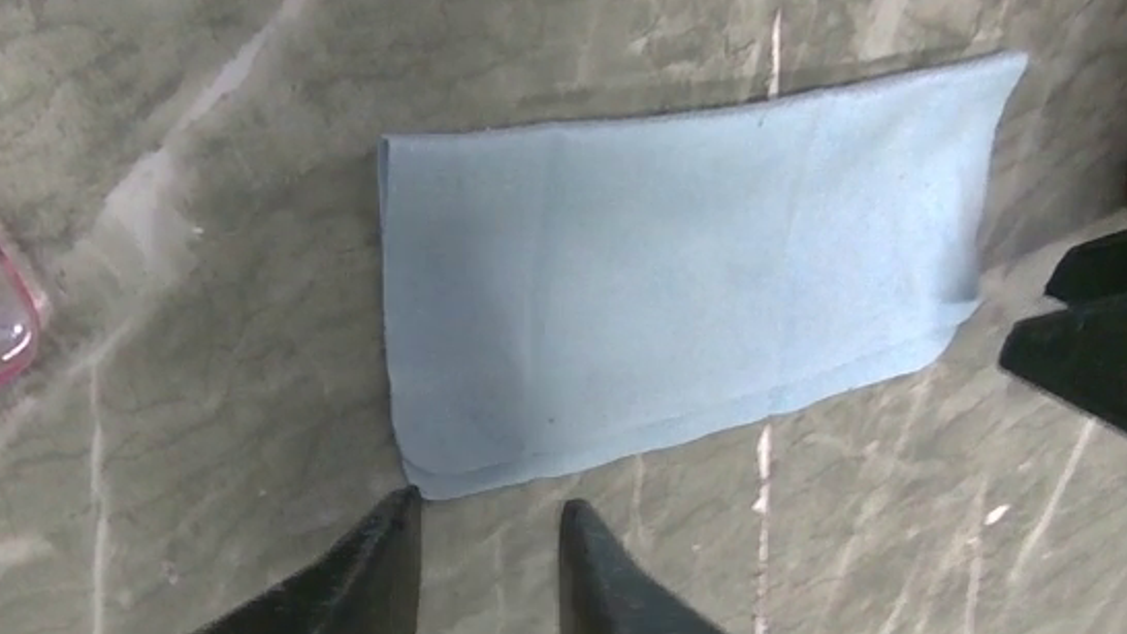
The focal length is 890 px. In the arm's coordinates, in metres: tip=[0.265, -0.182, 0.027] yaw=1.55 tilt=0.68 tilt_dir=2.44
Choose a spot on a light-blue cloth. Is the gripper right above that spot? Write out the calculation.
Light-blue cloth: pixel (665, 275)
Where the gripper would land: (448, 468)
Gap right in the picture ≈ 0.041 m
Gap up in the picture ≈ 0.033 m
Picture right, in the arm's axes = (cos(yaw), sin(yaw)) = (cos(1.55), sin(1.55)) = (0.021, 1.000)
Picture up, in the arm's axes = (-sin(yaw), cos(yaw)) = (-1.000, 0.021)
Move = gap right × picture right + gap up × picture up = 0.041 × (0.021, 1.000) + 0.033 × (-1.000, 0.021) = (-0.032, 0.042) m
Goal = tip + move = (0.265, -0.182) + (-0.032, 0.042) = (0.233, -0.140) m
Distance to move = √((-0.032)² + 0.042²) = 0.053 m
Lined up (within 0.02 m)? 0.053 ≥ 0.02, so no
